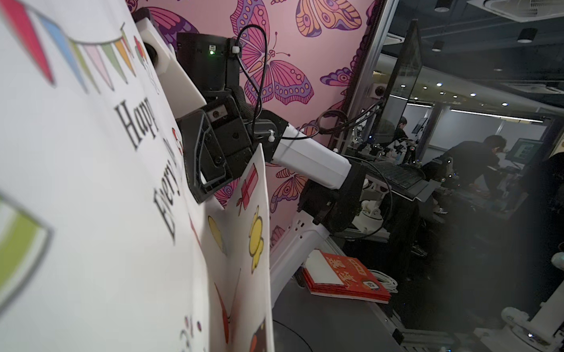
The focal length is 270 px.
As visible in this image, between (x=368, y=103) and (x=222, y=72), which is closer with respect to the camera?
(x=222, y=72)

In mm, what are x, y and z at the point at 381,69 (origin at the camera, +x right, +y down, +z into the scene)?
(238, -245, 744)

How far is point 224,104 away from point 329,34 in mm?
559

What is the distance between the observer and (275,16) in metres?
0.661

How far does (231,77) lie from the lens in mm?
314

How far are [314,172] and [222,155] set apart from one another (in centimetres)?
24.1

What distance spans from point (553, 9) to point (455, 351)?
3529 millimetres

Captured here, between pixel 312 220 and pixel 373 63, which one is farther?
pixel 373 63

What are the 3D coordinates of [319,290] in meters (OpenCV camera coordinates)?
(0.106, 0.327, 0.825)

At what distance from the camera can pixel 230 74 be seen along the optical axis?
1.026 ft

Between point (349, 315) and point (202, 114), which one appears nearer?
point (202, 114)

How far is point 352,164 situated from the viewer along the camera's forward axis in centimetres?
50.4

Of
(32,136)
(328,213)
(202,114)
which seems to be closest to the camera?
(32,136)

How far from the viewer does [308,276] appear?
848mm

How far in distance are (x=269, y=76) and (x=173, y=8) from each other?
0.860ft

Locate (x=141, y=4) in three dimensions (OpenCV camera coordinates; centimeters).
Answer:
(-31.1, -35.5, 56.9)

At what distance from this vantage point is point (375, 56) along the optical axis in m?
0.731

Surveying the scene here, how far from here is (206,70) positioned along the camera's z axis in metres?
0.292

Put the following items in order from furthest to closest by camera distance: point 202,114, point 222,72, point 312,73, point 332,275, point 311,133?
point 332,275 > point 311,133 > point 312,73 > point 222,72 > point 202,114

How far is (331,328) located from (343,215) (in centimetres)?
36.3

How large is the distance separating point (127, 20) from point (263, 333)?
159mm

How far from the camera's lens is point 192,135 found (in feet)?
0.665

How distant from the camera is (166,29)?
1.962 feet
